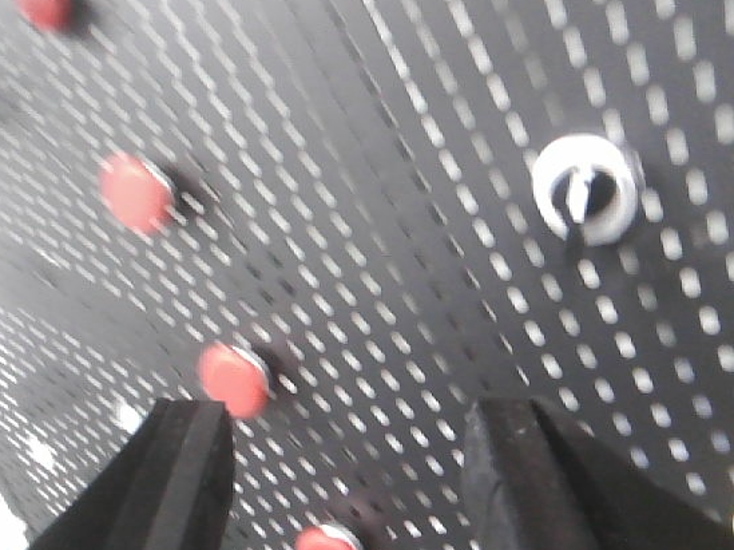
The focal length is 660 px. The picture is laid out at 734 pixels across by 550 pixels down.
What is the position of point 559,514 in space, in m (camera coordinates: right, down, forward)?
(0.023, 0.029, 0.080)

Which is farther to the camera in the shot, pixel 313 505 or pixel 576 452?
pixel 313 505

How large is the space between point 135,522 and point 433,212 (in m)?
0.236

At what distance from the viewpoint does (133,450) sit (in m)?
0.094

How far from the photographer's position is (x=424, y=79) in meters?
0.279

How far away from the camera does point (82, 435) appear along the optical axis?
50.2 cm

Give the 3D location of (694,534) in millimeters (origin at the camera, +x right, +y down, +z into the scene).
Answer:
(34, 27, 71)

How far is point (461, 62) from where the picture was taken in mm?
271

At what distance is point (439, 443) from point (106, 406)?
25.9cm

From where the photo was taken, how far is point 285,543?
42.6 cm

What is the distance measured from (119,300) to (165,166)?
0.110 metres

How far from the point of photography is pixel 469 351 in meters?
0.314

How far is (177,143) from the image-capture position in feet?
1.139

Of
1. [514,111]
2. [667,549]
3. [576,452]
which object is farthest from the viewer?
[514,111]

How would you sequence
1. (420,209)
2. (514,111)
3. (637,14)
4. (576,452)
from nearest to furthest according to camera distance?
1. (576,452)
2. (637,14)
3. (514,111)
4. (420,209)

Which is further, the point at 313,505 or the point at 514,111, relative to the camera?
the point at 313,505

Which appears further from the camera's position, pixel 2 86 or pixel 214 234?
pixel 2 86

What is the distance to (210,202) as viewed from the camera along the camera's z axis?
350mm

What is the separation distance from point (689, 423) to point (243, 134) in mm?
237

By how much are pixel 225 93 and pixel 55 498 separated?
0.414 m

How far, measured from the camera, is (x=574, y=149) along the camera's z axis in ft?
0.821

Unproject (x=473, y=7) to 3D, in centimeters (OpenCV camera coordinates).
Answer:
(4.2, -10.4, 26.0)

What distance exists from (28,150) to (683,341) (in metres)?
0.381
